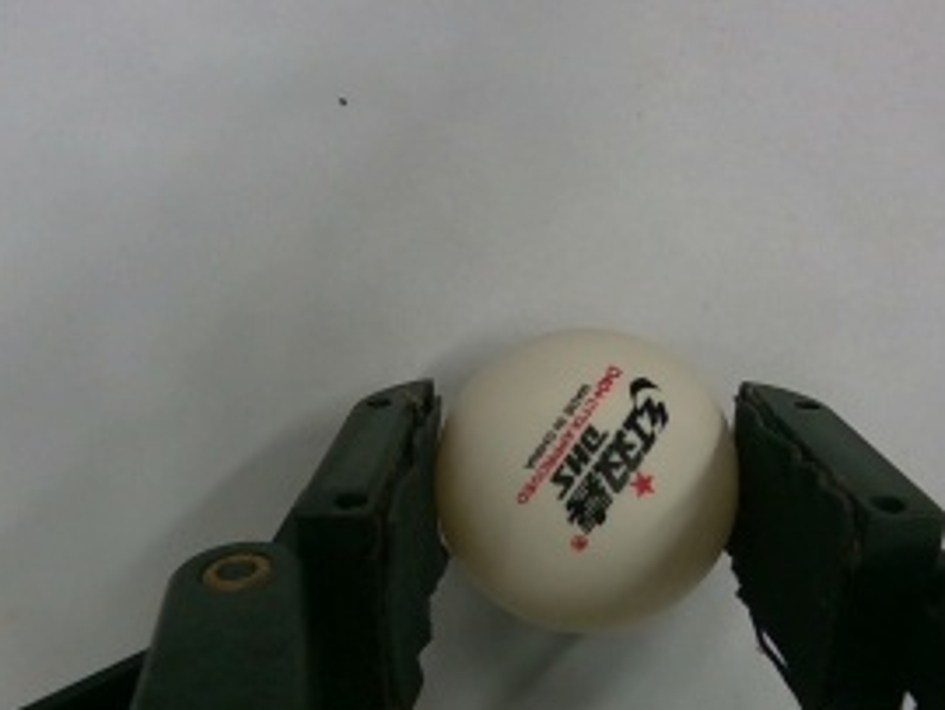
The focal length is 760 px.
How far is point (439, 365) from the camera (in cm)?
12.1
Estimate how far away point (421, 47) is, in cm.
12.4
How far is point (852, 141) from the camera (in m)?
0.13
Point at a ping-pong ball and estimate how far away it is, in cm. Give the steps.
Location: (589, 449)
Edge pixels: (588, 330), (588, 631)
Size in the image = 631 − 330 = 301 px
Physical size ≈ 3.2 cm
Depth = focal length × physical size / size in the image = 760 × 3.2 / 301 = 8.1 cm
